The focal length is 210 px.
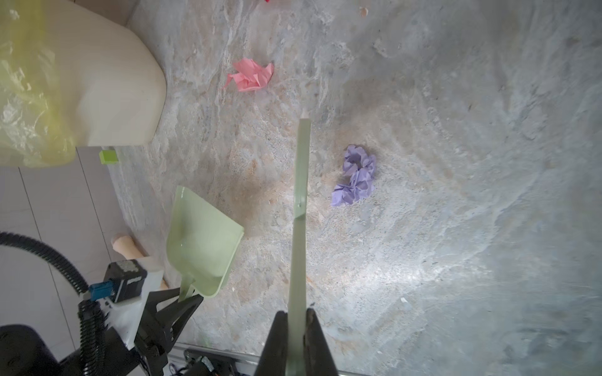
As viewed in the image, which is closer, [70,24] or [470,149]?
[470,149]

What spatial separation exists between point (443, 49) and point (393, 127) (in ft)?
0.236

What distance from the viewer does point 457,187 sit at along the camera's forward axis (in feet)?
0.678

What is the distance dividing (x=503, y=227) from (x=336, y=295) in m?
0.197

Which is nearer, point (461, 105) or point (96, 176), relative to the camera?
point (461, 105)

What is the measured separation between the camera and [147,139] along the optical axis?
478 millimetres

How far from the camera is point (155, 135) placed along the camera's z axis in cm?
48.1

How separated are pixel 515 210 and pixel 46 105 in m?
0.552

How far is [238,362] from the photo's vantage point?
0.451 m

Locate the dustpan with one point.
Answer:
(202,247)

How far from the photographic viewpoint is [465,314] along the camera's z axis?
0.220 meters

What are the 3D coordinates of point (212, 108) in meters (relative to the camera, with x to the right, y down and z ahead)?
(-0.137, -0.155, 0.370)

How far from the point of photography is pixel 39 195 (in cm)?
57.8

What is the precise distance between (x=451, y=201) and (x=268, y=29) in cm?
30.1

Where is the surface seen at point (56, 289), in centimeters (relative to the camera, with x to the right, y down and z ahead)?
(-62.7, 21.5, 56.4)

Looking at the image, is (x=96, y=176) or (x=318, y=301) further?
(x=96, y=176)

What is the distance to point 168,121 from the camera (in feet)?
1.457

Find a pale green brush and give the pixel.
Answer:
(300, 195)

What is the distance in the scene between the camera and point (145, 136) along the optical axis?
46.6 centimetres
